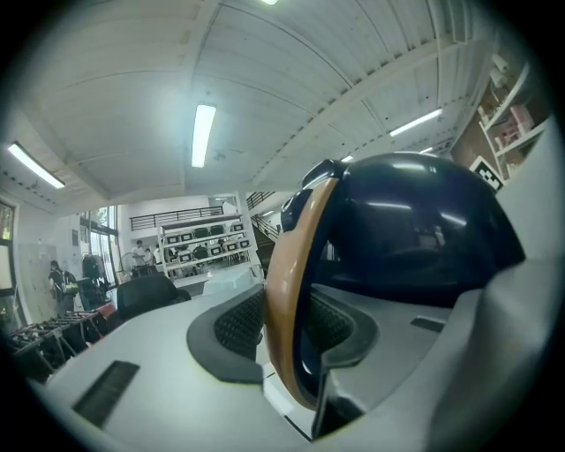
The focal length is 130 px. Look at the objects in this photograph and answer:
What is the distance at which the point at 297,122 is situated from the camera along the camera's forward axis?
1928 millimetres

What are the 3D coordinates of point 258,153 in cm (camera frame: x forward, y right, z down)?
(259.0, -47.7, -142.2)

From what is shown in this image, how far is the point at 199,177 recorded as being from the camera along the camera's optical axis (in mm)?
2750

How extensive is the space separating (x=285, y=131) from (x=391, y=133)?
7.142 ft

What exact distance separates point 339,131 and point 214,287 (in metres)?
3.71

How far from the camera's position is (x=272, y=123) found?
1840 mm

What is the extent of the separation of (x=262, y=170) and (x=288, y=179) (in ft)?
4.21

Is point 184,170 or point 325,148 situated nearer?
point 184,170

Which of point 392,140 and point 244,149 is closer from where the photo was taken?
point 244,149

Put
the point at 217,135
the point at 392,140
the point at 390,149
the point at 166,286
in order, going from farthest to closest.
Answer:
the point at 390,149, the point at 392,140, the point at 217,135, the point at 166,286

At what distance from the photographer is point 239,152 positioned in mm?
2376

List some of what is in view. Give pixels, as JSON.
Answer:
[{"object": "navy shell", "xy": [416, 229]}]

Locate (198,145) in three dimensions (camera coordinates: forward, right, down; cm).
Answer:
(140.8, -106.0, -97.2)

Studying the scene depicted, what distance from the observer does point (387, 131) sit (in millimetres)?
2370

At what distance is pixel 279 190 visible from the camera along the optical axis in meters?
4.55

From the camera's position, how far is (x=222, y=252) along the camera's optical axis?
2.78 meters

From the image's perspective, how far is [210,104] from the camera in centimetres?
95.2

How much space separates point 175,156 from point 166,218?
21.067ft
